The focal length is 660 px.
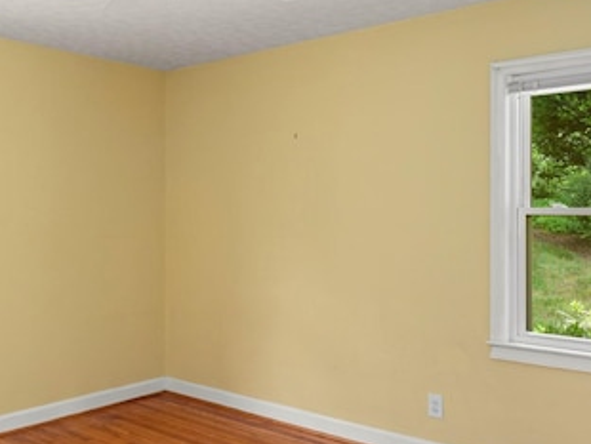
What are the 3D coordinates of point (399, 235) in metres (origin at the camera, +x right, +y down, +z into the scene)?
(0.59, 0.09, 4.07)

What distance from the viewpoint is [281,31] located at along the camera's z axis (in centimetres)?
423

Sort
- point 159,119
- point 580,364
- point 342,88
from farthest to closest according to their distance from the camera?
1. point 159,119
2. point 342,88
3. point 580,364

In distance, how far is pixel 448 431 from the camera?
384 cm

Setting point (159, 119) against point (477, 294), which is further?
point (159, 119)

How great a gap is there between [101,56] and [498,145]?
8.77 feet

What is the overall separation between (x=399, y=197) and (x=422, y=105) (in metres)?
0.53

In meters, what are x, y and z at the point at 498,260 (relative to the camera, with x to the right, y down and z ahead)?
(1.05, 0.22, 3.74)

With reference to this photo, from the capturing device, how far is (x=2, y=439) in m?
3.84

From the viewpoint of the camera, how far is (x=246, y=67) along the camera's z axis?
4763 mm

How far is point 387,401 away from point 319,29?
2281 mm

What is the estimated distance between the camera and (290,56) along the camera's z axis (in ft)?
14.9

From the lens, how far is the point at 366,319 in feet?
13.7

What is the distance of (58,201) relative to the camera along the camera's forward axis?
437 centimetres

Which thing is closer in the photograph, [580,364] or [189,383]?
[580,364]

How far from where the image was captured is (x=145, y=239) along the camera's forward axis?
5056mm

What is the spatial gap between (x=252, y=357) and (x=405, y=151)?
174cm

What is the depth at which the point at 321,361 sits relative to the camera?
14.2 feet

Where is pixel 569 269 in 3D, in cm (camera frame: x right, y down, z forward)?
(137, 26, 369)

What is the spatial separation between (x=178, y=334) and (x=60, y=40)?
7.63ft

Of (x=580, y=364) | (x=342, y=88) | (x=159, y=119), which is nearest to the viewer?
(x=580, y=364)

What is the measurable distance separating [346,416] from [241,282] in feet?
3.91
